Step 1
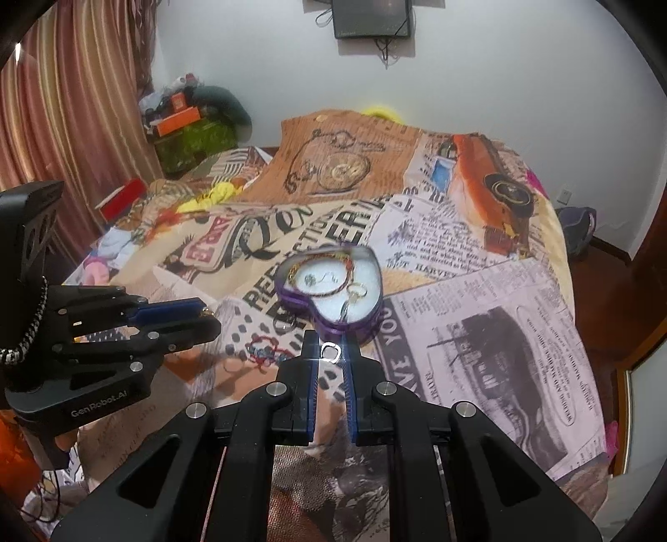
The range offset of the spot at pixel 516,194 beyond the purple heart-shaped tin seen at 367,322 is 28.0 cm.
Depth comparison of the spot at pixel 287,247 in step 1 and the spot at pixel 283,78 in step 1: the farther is the spot at pixel 283,78 in step 1.
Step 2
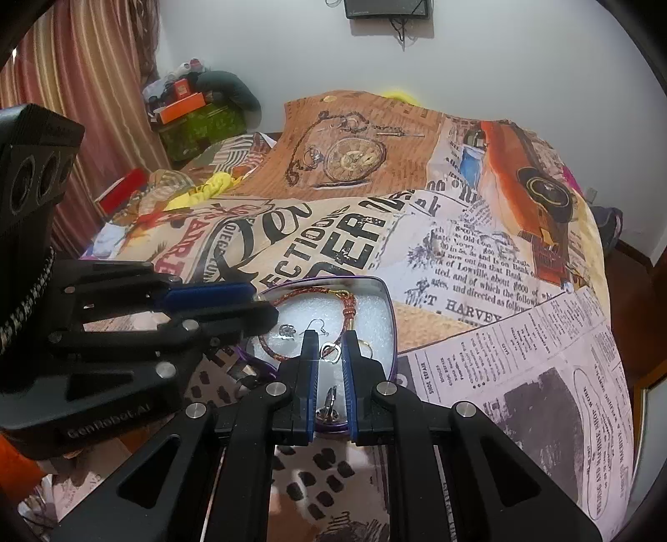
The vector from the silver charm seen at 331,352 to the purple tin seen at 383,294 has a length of 4.9 cm.
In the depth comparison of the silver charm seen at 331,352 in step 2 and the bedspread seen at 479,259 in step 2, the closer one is the silver charm.
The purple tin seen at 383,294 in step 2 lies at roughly 16.0 cm from the camera.
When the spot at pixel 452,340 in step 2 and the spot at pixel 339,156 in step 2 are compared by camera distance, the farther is the spot at pixel 339,156 in step 2.
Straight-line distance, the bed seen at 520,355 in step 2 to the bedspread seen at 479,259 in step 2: 9.4 cm.
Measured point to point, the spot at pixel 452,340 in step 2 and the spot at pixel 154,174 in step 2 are 115.5 cm apart.
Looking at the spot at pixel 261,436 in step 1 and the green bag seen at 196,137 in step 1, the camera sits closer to the spot at pixel 261,436 in step 1.
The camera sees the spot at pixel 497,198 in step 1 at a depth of 49.8 cm.
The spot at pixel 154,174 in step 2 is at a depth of 84.7 cm.
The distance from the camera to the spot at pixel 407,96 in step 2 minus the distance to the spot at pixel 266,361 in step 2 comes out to 89.4 cm.
